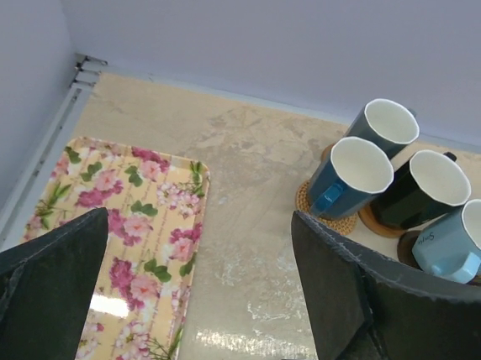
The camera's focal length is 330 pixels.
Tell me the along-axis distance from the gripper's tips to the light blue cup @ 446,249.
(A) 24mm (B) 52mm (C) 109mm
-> C
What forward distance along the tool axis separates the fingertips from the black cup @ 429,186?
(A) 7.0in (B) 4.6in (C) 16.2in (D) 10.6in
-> A
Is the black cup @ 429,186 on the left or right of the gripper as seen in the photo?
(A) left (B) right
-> B
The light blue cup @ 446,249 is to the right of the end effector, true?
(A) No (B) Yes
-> B
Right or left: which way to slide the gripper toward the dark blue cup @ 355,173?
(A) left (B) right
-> B
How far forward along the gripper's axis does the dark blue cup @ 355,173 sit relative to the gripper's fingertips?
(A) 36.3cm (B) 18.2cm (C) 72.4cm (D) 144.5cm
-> B
